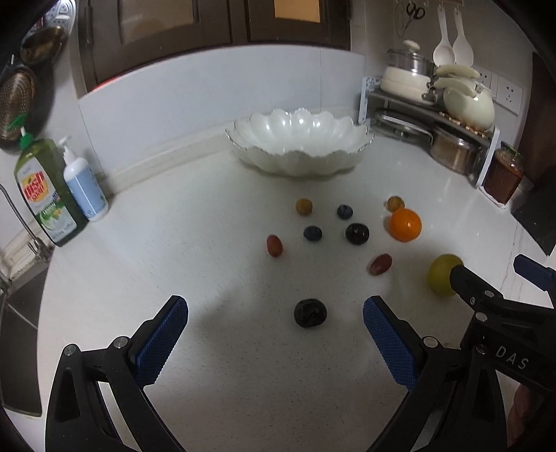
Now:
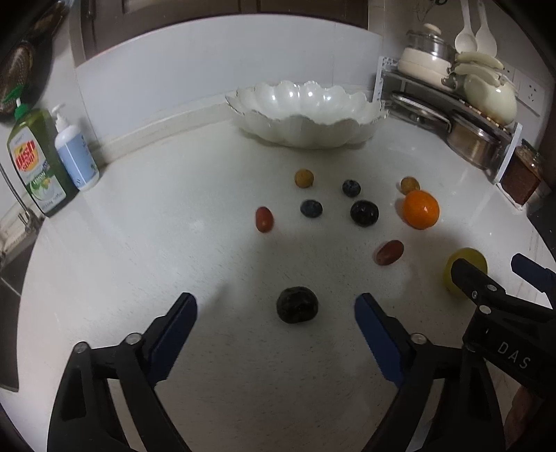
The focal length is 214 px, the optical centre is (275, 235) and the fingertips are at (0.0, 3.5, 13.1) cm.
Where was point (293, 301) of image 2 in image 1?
[306, 310]
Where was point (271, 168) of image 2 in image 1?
[274, 198]
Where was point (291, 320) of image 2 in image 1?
[306, 325]
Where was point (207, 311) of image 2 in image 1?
[236, 324]
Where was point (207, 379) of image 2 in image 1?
[242, 379]
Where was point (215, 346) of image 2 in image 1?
[247, 352]
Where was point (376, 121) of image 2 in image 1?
[363, 148]
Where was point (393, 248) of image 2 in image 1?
[383, 260]
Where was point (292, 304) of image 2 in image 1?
[306, 313]
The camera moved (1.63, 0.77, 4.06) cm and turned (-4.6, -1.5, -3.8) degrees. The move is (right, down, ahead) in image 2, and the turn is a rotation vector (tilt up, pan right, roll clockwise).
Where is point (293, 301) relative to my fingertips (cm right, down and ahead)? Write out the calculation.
Same point in image 1: (306, 310)
Lens distortion: too large to triangulate
Estimated depth ≈ 14.0 cm
Right of the camera = (x - centre x) × depth / focal length = (293 - 275) × 14.0 / 214 = 1.2 cm
Down from the camera = (y - centre y) × depth / focal length = (301 - 235) × 14.0 / 214 = 4.3 cm
Offset = (right, down, depth) - fingertips = (1.2, 4.3, 14.0) - (0.0, 3.5, 13.1) = (1.2, 0.8, 0.9) cm
Between the fingers? maybe
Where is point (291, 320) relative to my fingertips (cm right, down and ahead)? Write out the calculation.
Same point in image 1: (306, 325)
Lens distortion: too large to triangulate
Estimated depth ≈ 14.0 cm
Right of the camera ≈ 1.1 cm
Down from the camera ≈ 5.8 cm
Offset = (right, down, depth) - fingertips = (1.1, 5.8, 14.0) - (0.0, 3.5, 13.1) = (1.1, 2.3, 0.9) cm
Between the fingers? no
